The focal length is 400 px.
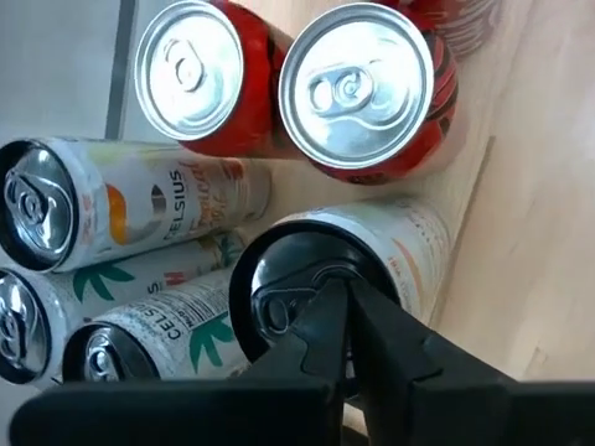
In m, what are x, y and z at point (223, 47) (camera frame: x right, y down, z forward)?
(-0.028, -0.066, 0.152)

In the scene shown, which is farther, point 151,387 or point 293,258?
point 293,258

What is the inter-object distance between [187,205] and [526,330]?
0.781 ft

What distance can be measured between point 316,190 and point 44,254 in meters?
0.164

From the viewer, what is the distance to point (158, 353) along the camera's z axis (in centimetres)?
14.6

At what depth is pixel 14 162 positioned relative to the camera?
0.164 metres

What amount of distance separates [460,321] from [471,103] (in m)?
0.155

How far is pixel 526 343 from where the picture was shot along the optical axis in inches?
10.67

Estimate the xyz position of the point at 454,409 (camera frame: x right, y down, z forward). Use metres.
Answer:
(0.018, 0.022, 0.045)

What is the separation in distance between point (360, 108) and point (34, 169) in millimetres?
128

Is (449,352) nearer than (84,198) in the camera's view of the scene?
Yes

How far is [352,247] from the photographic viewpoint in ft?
0.399

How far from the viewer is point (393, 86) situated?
4.99 inches

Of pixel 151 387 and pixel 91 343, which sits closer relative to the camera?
pixel 151 387

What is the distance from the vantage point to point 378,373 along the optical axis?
0.075m

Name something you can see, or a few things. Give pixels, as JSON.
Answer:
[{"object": "pale can", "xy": [387, 253]}]

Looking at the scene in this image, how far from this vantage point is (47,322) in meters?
0.168

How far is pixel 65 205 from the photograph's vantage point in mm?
156
